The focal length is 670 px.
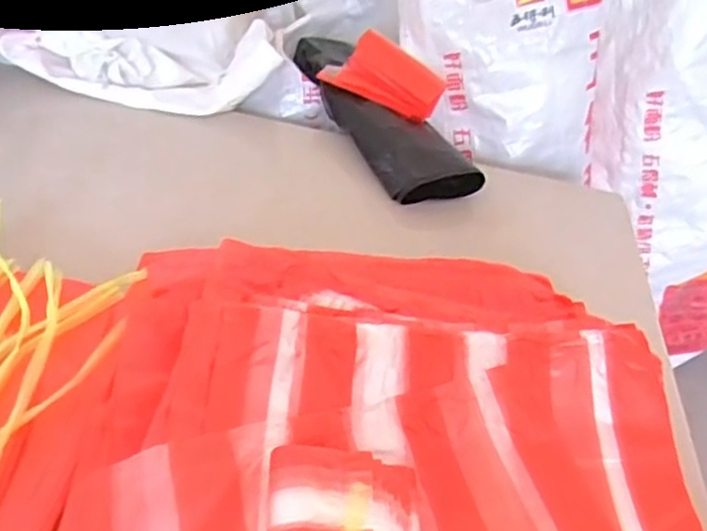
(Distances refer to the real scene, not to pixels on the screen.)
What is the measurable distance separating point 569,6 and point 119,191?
0.553 m

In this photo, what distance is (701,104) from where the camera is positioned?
0.867 metres

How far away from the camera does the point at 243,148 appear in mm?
772

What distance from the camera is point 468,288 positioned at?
58.0 centimetres

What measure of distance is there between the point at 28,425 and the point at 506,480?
0.310 m

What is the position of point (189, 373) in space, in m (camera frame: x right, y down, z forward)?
(-0.104, 0.069, 0.427)

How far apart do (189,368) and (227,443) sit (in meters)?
0.056

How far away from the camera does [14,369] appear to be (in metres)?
0.450

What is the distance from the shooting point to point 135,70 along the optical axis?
2.524ft

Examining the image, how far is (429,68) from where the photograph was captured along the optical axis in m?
0.814

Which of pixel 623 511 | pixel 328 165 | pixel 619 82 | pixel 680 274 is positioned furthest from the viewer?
pixel 680 274

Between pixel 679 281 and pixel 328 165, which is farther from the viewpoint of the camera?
pixel 679 281

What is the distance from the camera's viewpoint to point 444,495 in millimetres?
425

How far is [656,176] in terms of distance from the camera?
939 millimetres

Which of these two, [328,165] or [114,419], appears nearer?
[114,419]

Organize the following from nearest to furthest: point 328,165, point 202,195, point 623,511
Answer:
point 623,511 → point 202,195 → point 328,165

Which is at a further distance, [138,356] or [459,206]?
[459,206]

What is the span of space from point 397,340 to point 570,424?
130 millimetres

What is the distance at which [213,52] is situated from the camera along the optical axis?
0.809 meters

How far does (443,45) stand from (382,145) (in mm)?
167

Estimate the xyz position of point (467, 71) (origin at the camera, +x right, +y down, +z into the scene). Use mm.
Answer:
(138, -236, 816)

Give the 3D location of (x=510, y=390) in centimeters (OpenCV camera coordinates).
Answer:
(10.8, 8.6, 46.2)

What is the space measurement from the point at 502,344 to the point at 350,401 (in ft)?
0.386
